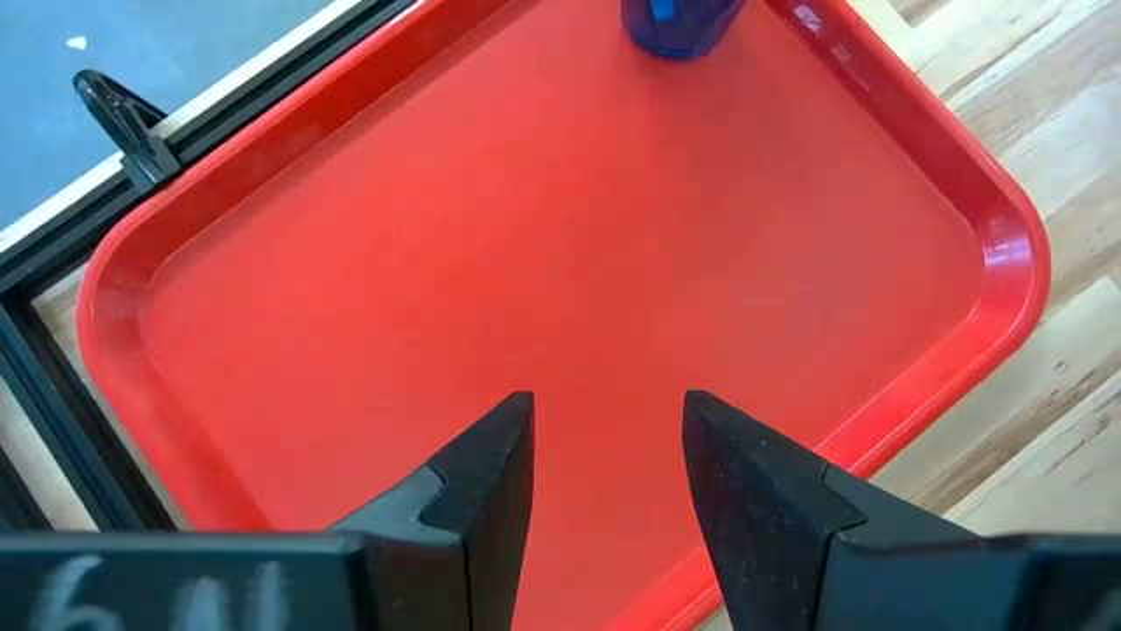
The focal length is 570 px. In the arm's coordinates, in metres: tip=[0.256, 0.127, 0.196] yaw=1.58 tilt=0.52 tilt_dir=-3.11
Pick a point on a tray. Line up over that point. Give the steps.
Tray: pixel (158, 300)
Spot straight below the gripper: (590, 418)
Error right in the image ≈ -0.248 m
Error up in the image ≈ 0.067 m
Image right, in the arm's axes = (cos(yaw), sin(yaw)) = (cos(1.58), sin(1.58)) = (-0.009, 1.000)
Image up, in the arm's axes = (-sin(yaw), cos(yaw)) = (-1.000, -0.009)
Move = error right * image right + error up * image up = -0.248 * (-0.009, 1.000) + 0.067 * (-1.000, -0.009) = (-0.065, -0.249) m
New position = tip + move = (0.256, 0.127) + (-0.065, -0.249) = (0.191, -0.122) m
Distance to move = sqrt((-0.065)^2 + (-0.249)^2) = 0.257 m
Lined up before the move (within 0.02 m)? 0.257 >= 0.02, so no
